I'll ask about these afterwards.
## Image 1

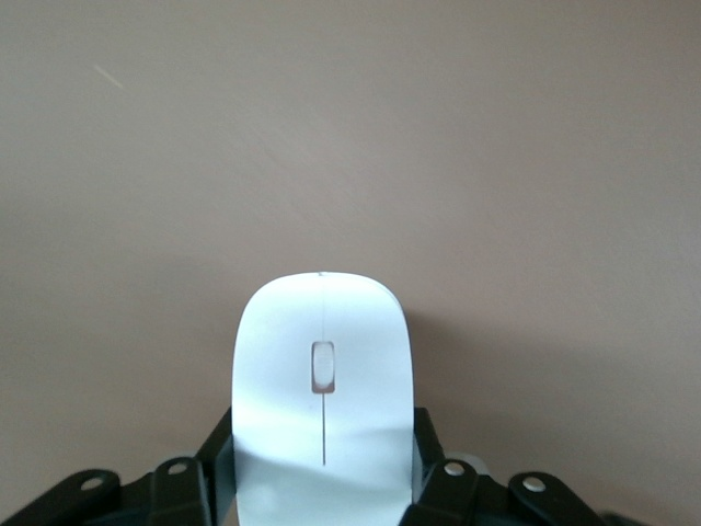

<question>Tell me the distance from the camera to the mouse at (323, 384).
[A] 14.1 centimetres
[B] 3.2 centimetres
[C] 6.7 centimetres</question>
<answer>A</answer>
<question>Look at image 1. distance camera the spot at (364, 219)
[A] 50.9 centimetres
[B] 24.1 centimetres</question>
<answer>B</answer>
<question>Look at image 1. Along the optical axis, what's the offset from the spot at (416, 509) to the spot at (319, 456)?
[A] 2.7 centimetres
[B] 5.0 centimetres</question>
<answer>B</answer>
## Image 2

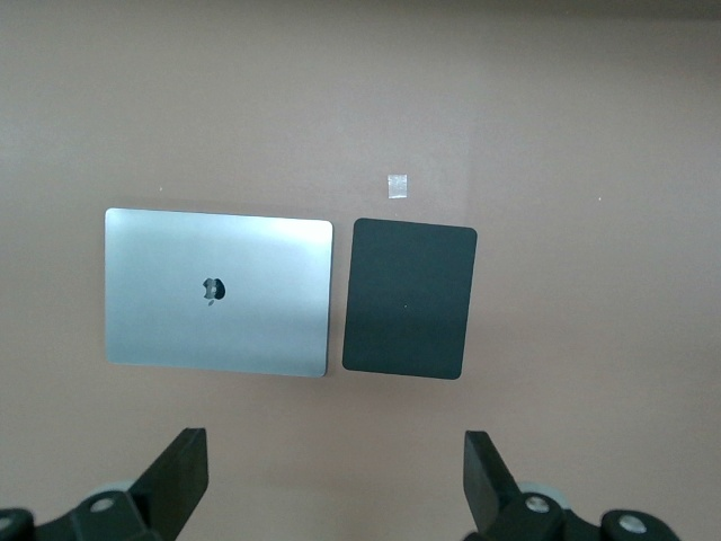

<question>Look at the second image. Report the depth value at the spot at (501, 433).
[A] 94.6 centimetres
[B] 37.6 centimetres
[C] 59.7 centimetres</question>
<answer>C</answer>
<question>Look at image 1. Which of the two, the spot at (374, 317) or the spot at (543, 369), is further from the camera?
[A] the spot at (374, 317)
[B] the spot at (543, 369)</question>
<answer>B</answer>
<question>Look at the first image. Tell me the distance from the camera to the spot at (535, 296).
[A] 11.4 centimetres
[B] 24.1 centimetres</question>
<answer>B</answer>
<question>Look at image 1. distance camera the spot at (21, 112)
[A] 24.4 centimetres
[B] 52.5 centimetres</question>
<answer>A</answer>
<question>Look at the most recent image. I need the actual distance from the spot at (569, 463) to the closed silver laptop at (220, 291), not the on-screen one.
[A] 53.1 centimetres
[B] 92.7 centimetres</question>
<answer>A</answer>
